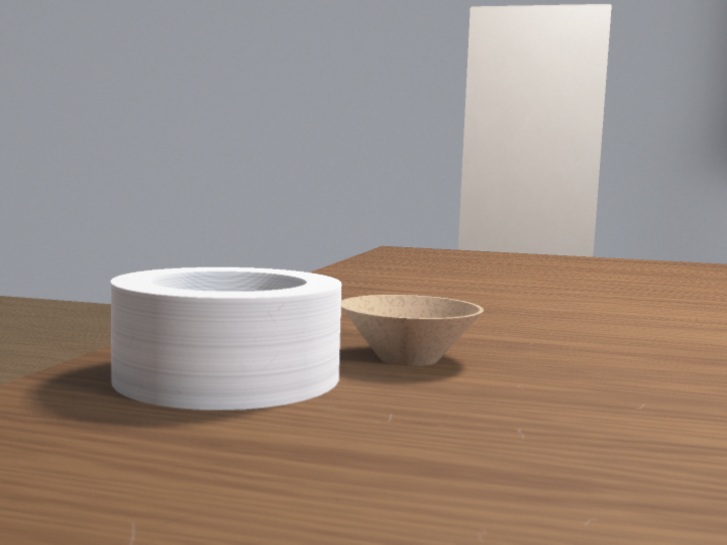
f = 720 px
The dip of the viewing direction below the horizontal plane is 7°.
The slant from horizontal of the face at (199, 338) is 90°.
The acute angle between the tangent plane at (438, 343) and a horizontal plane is 51°.
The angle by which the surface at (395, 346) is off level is 51°.
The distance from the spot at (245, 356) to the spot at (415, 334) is 103 mm.
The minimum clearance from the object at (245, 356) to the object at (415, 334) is 10 mm.
